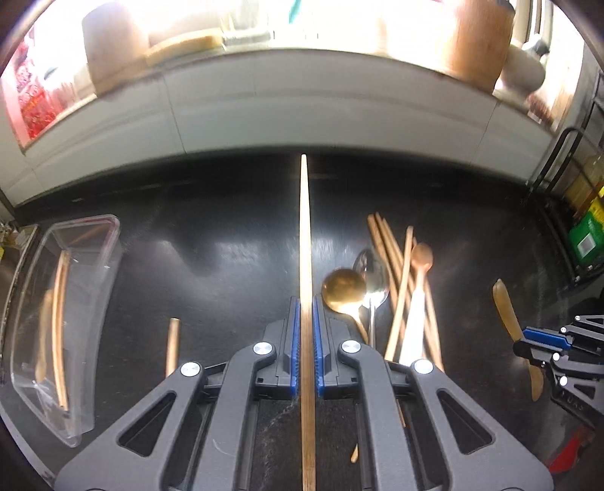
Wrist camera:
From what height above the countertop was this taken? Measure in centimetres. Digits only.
20.2
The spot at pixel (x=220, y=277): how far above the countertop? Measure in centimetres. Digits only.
0.0
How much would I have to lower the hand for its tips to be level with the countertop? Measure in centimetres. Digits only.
7.5
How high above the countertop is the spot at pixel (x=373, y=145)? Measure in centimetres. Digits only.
4.7
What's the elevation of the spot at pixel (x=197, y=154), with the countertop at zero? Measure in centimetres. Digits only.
3.9
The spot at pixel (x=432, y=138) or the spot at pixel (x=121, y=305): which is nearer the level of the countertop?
spot at pixel (x=121, y=305)
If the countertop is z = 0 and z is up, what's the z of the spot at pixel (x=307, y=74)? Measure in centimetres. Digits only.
14.0
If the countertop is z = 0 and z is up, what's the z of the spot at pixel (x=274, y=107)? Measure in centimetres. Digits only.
9.7
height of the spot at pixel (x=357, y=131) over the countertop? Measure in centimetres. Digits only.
6.7
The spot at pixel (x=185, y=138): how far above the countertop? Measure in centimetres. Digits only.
6.5
